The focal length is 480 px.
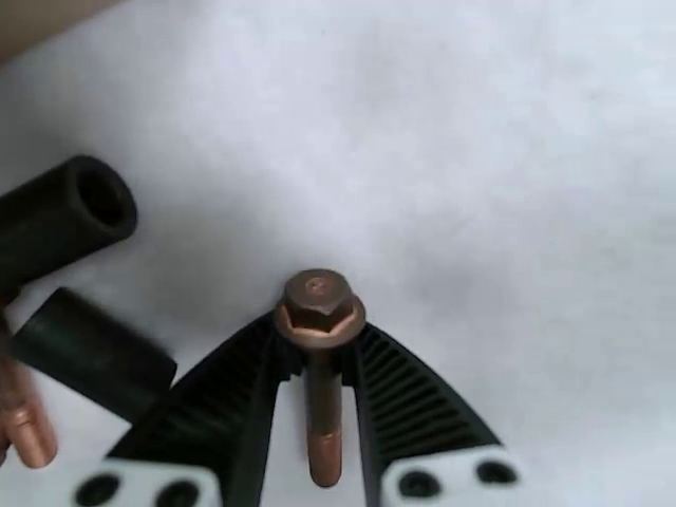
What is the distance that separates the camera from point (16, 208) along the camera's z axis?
9.6cm

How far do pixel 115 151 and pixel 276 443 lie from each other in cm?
9.7

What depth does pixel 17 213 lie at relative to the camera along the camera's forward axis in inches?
3.76

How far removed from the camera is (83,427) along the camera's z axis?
14.5 centimetres

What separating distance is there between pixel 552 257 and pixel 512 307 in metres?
0.016

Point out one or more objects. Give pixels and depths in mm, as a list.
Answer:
- copper hex bolt (319, 308): 110 mm

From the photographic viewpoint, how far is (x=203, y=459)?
0.270 ft

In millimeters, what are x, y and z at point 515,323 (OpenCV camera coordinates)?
(45, 18, 122)

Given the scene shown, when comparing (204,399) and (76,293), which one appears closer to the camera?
(204,399)

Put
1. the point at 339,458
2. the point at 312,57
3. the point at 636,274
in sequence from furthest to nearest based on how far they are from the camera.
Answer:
the point at 339,458 > the point at 636,274 > the point at 312,57

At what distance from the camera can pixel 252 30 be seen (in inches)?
3.64

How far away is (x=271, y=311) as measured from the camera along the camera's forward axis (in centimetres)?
12.4

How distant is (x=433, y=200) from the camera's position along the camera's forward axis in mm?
107

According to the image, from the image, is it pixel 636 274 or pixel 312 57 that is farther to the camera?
pixel 636 274

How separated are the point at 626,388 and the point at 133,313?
13.5 centimetres

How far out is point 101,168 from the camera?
103mm

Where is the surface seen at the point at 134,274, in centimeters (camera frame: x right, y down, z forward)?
(-5.1, 0.5, 12.0)

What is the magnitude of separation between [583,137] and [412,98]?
37mm
